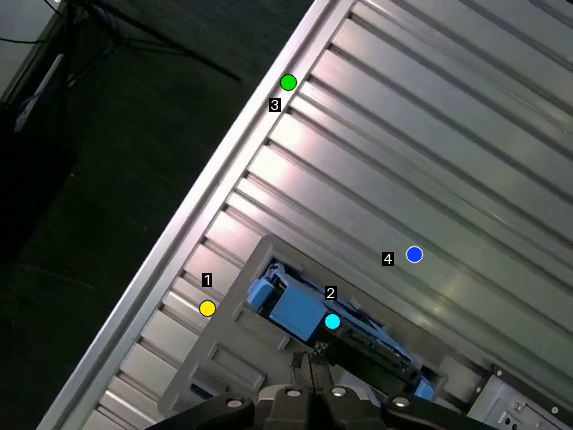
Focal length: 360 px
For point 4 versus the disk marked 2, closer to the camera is the disk marked 2.
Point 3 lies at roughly 0.360 m from the camera.
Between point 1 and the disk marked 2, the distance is 0.186 m.
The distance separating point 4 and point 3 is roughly 0.216 m.
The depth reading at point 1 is 0.353 m.
